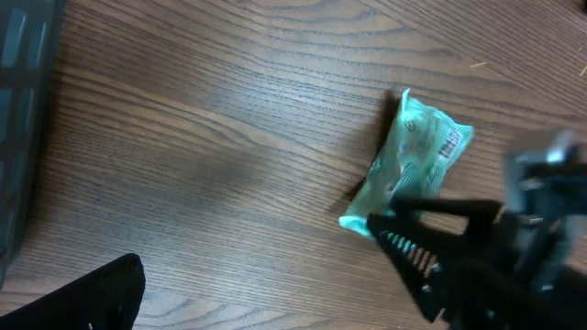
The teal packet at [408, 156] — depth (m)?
0.245 m
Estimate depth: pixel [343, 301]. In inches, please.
11.8 in
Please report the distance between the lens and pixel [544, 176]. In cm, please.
14.1 cm
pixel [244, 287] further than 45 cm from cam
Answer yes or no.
No
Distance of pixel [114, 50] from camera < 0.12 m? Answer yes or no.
No
